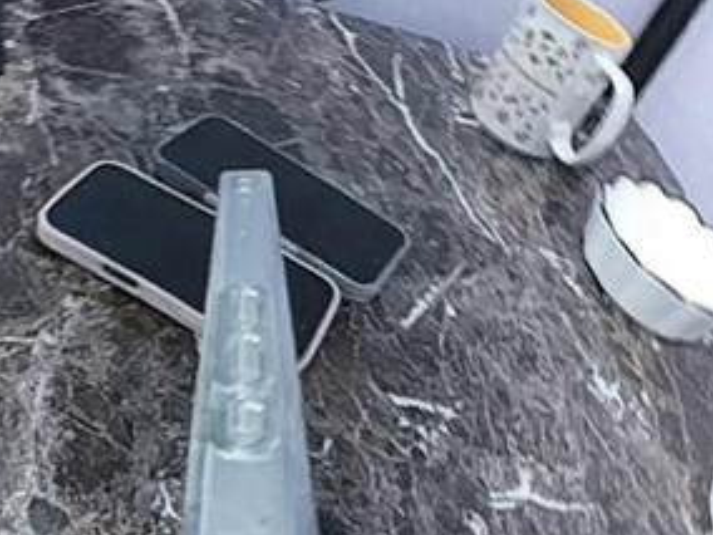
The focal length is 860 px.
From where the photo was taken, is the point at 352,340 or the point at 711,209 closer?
the point at 352,340

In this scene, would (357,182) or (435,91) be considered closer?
(357,182)

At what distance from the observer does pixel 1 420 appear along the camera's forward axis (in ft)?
1.066

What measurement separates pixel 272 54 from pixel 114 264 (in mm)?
288

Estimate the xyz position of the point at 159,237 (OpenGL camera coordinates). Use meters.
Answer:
(-0.099, 0.016, -0.424)

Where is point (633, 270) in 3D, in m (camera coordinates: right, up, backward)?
(0.186, 0.000, -0.558)

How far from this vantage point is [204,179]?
1.555 ft

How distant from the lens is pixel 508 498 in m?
0.417

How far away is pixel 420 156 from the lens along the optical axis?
0.609m

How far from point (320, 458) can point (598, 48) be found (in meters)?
0.388

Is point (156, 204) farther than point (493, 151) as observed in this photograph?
No

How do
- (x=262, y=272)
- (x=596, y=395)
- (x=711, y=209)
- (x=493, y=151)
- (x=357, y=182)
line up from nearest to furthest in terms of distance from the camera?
(x=262, y=272), (x=596, y=395), (x=357, y=182), (x=493, y=151), (x=711, y=209)

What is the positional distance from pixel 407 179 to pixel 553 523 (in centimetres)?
25.8

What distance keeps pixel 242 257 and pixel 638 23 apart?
2.872ft

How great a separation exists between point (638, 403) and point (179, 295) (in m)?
0.297

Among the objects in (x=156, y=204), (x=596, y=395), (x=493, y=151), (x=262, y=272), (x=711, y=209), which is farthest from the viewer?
(x=711, y=209)

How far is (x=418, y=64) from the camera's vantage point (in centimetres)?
72.2

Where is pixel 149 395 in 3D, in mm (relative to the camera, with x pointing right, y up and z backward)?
(-91, -56, -368)

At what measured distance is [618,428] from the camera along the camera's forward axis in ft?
1.619

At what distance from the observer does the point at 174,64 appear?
565 millimetres

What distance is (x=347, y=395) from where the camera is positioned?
1.375 ft

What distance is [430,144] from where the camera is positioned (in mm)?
629

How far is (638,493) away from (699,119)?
19.64 inches
